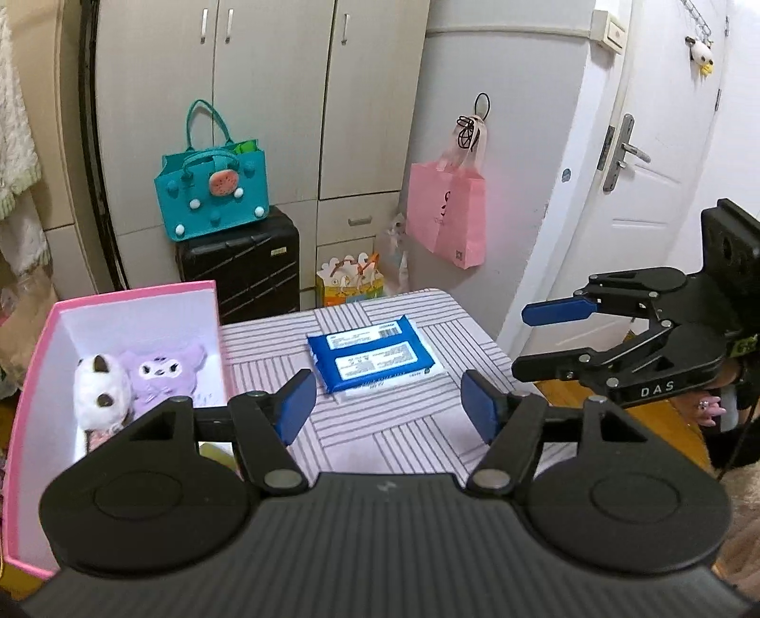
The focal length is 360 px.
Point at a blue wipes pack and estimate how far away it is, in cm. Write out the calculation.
Position in the image: (349, 359)
Edges: (315, 366), (420, 340)
Size in the image = sqrt((420 - 315)**2 + (366 - 340)**2) = 108 px
True size ~ 13.2 cm
Distance from the camera = focal length * true size / size in the image = 360 * 13.2 / 108 = 44.0 cm
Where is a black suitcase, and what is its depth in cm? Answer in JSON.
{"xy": [251, 262], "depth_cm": 95.3}
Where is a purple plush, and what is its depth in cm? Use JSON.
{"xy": [159, 376], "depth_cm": 31.7}
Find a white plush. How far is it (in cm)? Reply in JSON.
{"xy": [101, 378], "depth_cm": 26.2}
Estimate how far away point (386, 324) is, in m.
0.452
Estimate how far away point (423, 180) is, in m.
1.103
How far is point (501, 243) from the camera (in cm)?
96.9
